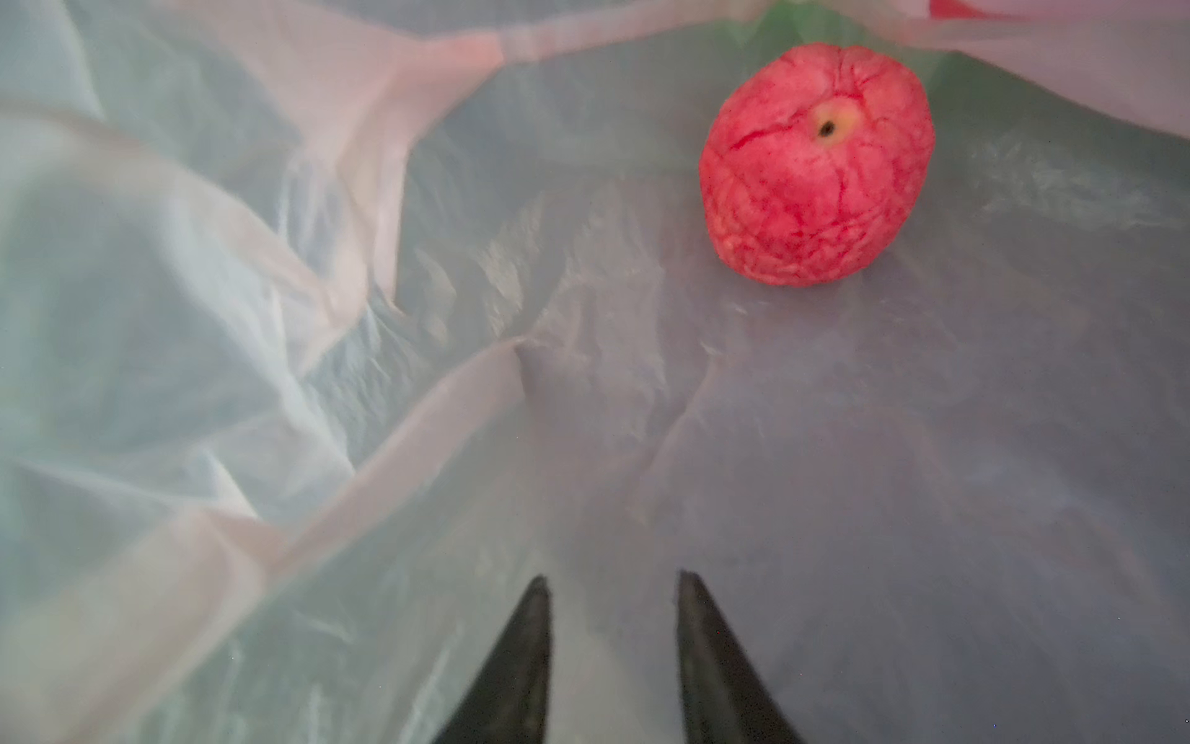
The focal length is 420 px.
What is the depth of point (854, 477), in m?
0.147
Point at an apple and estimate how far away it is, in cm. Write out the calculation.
Location: (817, 165)
Edges: (712, 126), (914, 204)
Size in the image = sqrt((914 - 712)^2 + (204 - 126)^2) = 217 px
Actual size ≈ 7.0 cm
Depth = focal length * actual size / size in the image = 420 * 7.0 / 217 = 13.5 cm
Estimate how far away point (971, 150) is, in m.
0.172
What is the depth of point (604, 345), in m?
0.191
